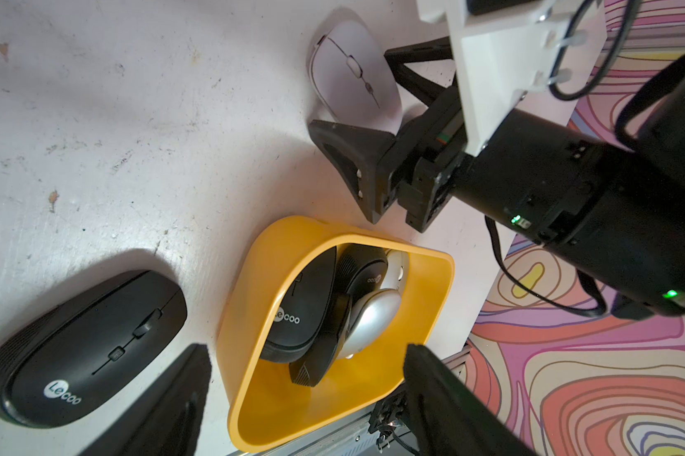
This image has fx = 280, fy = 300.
Question: Tell me which is closer to the gripper: the black mouse seen at column 68, row 362 or the yellow storage box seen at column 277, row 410.
Answer: The black mouse.

Question: Along the approach vector, what's the offset from the TCP to the white mouse seen at column 351, row 76? Round it.
Answer: Approx. 16 cm.

Question: Horizontal and vertical move so the jaws point at the white mouse seen at column 351, row 76? Round it.
Answer: 4 cm to the right, then 7 cm up.

